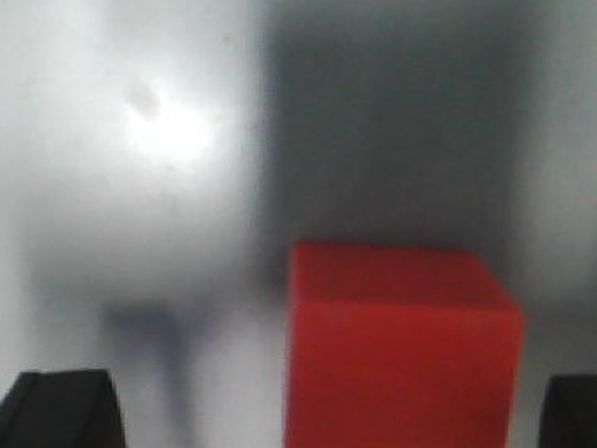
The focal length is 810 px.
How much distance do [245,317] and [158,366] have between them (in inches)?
0.78

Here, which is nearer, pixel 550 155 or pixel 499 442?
pixel 499 442

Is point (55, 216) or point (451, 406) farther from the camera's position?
point (55, 216)

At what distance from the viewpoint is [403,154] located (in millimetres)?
148

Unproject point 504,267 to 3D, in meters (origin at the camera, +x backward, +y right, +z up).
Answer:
(-0.153, 0.039, -0.008)

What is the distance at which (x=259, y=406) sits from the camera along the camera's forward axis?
0.160 metres

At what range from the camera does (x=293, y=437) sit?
0.125m

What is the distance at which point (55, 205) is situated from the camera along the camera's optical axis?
15.0 centimetres

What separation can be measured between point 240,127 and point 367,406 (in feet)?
0.179

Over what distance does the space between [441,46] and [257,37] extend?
33 millimetres

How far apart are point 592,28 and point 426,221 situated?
0.045 metres

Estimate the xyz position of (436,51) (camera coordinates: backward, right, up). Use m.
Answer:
(-0.143, 0.024, 0.030)

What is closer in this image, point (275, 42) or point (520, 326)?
point (520, 326)

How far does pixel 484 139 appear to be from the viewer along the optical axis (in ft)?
0.483

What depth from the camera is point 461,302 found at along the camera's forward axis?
0.403ft

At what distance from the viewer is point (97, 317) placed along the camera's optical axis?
0.156m

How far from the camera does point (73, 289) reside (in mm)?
154

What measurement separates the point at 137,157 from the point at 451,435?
0.073 m

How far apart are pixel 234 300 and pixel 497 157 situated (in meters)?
0.056

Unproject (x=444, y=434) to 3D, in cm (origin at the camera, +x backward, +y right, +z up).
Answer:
(-12.4, 2.2, -3.2)

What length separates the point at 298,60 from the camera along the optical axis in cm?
14.4
